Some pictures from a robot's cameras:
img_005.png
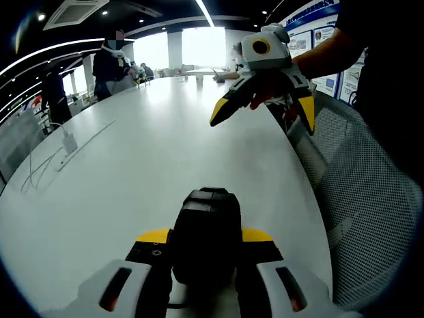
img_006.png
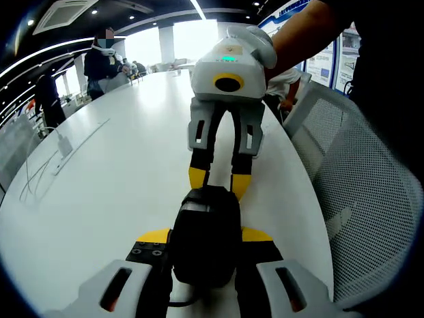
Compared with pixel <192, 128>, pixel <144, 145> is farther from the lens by 11.6cm.
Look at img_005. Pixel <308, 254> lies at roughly 12.2cm from the camera.
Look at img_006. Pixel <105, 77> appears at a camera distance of 90.8cm.
